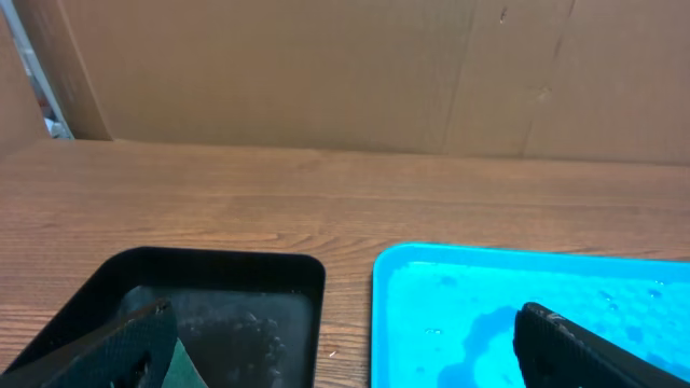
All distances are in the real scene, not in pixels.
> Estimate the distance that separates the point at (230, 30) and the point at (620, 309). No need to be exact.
60 cm
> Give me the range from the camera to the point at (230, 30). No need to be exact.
53 cm
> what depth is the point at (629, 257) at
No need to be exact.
39 cm
